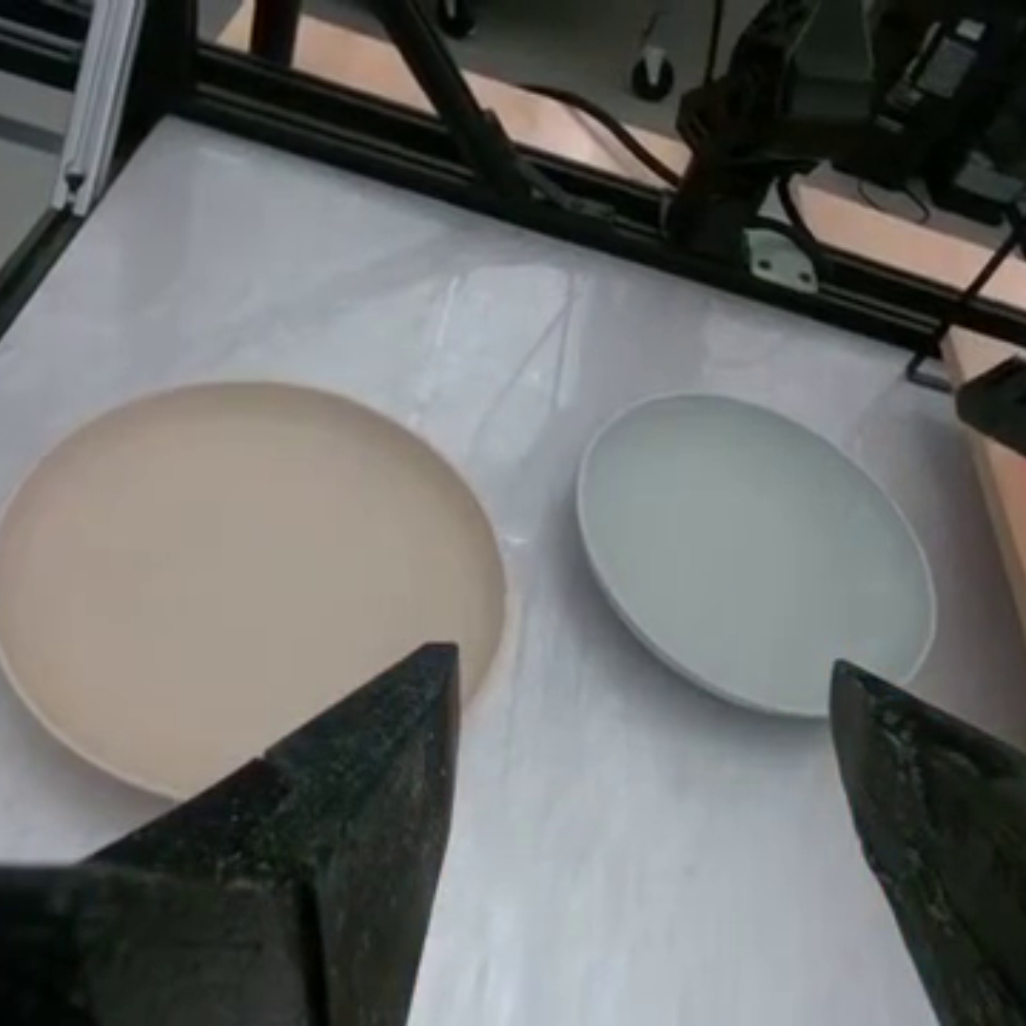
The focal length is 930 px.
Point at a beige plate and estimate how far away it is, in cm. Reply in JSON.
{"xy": [243, 542], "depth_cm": 38.9}
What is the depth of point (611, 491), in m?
0.46
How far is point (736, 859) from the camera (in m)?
0.37
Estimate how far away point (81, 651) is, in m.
0.34
